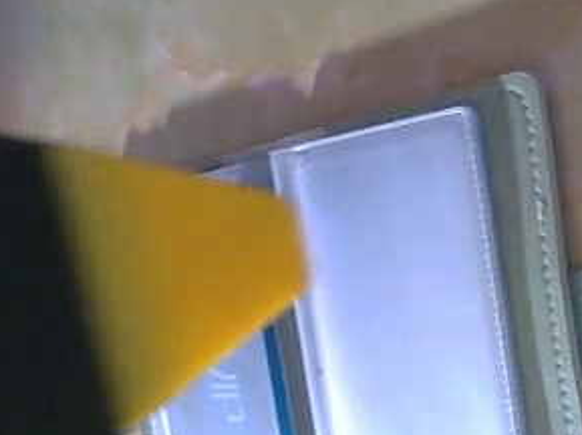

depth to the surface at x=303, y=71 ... 8.1 inches
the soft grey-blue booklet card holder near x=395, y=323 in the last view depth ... 7.1 inches
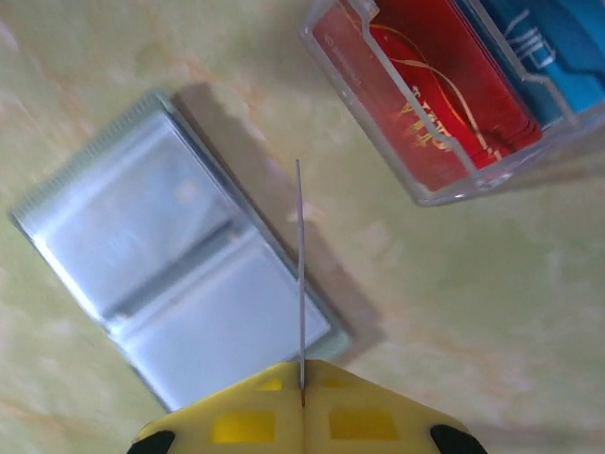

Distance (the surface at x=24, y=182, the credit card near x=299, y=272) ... 6.0 inches
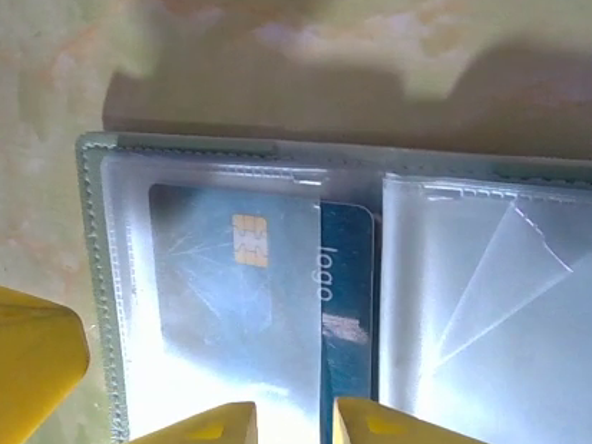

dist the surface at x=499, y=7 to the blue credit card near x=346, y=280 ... 2.2 inches
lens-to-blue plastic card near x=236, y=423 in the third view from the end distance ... 8.8 inches
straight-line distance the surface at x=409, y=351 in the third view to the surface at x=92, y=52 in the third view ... 4.1 inches
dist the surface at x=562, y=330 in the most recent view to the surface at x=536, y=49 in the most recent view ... 1.8 inches
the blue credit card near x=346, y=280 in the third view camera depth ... 4.3 inches
